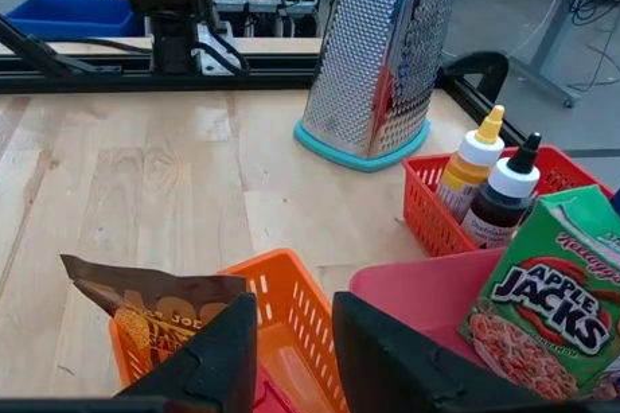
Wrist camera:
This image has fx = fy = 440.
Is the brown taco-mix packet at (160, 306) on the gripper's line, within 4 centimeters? No.
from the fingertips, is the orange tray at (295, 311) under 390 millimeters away Yes.
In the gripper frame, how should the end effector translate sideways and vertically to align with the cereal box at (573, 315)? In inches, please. In the gripper's own frame, pointing the fingers straight at the cereal box at (573, 315) calls for a shift of 6.1 inches to the right and 2.4 inches down.
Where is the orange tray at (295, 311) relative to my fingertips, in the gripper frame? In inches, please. Using the gripper's own axes, the move from the fingertips to the orange tray at (295, 311) is 0.6 inches to the right, 3.3 inches down and 5.6 inches forward.
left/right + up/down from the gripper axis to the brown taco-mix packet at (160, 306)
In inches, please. It's 1.9 inches to the left and 1.4 inches down in the gripper's frame.
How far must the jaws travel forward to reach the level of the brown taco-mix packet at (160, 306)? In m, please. Around 0.063 meters to go.
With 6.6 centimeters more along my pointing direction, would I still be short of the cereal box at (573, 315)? Yes.
